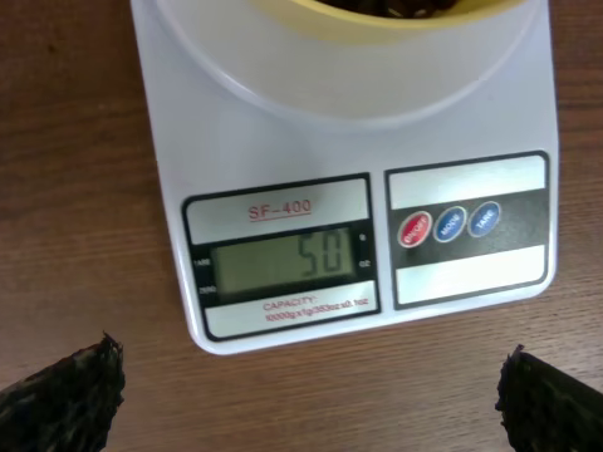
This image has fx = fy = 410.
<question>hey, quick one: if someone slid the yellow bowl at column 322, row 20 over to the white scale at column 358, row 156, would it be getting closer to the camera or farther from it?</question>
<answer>farther</answer>
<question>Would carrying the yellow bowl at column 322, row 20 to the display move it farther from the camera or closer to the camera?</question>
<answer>farther</answer>
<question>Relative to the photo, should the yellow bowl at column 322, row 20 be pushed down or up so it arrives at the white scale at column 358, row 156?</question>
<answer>down</answer>
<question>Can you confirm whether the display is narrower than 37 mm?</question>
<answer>yep</answer>
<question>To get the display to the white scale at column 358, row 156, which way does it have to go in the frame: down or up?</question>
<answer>up</answer>
